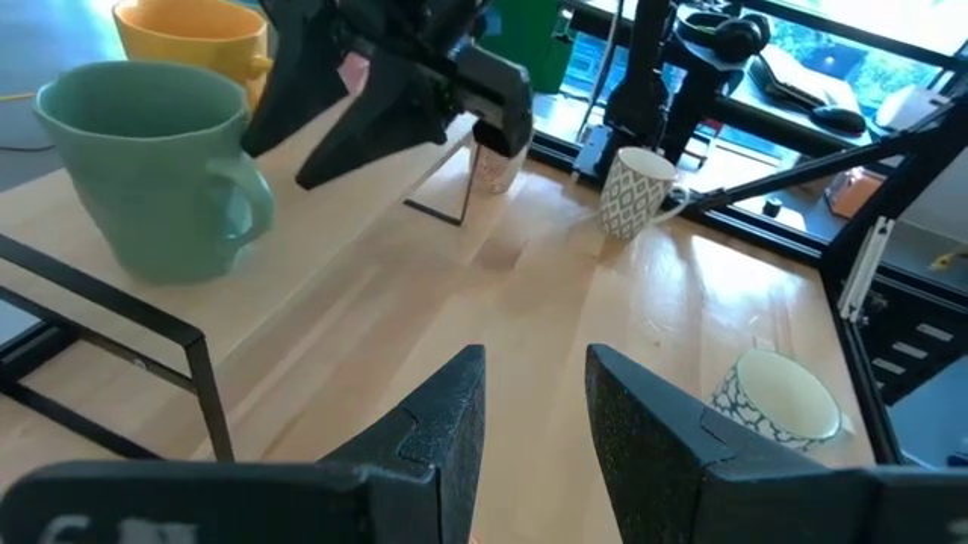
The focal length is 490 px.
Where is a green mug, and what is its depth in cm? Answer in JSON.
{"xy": [142, 120], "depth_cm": 27.2}
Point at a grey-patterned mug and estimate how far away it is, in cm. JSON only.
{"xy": [772, 395], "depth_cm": 41.8}
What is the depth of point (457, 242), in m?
0.610
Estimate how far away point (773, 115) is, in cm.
109.7
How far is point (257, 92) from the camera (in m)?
0.344
